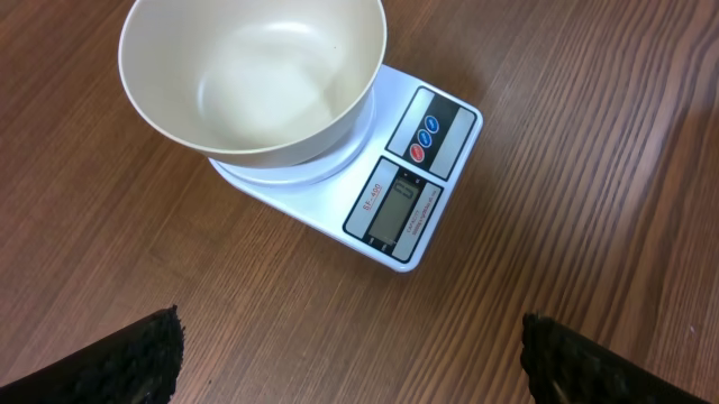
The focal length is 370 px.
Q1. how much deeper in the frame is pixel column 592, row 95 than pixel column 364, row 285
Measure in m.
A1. 0.048 m

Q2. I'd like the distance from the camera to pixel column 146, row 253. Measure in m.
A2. 0.289 m

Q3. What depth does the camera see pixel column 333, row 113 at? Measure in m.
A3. 0.276 m

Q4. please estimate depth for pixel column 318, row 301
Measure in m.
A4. 0.276 m

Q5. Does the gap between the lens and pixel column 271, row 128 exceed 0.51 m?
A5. no

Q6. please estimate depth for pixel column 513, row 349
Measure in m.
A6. 0.264 m

